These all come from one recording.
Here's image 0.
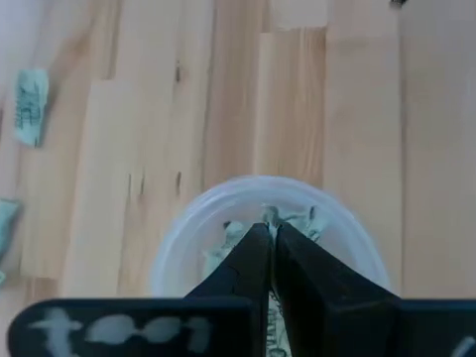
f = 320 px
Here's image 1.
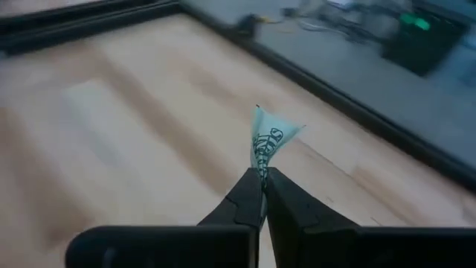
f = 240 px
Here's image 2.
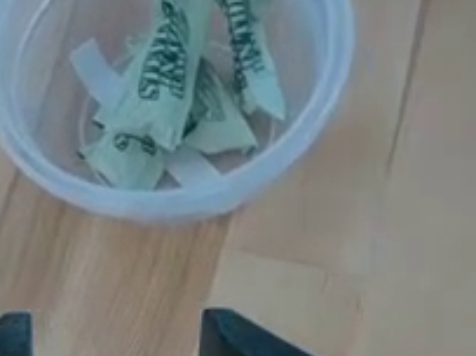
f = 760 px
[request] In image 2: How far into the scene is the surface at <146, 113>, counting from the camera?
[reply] About 23.7 cm.
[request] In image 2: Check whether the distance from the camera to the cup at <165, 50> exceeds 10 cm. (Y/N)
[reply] Y.
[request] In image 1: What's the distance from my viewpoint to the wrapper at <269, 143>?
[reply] About 13.9 cm.
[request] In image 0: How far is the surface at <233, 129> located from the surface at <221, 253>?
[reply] About 8.7 cm.
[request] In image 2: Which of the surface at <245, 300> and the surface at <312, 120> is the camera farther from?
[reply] The surface at <245, 300>.
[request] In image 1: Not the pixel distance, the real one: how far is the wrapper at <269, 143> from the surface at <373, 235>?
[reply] About 10.4 cm.
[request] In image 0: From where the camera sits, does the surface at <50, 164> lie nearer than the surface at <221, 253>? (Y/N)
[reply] N.
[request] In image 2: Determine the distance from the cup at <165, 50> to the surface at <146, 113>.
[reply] About 2.0 cm.
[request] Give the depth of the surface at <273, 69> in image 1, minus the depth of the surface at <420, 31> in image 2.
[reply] 12.5 cm.
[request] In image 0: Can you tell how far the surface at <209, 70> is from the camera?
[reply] About 22.4 cm.
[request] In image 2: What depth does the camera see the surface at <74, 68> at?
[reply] About 26.9 cm.
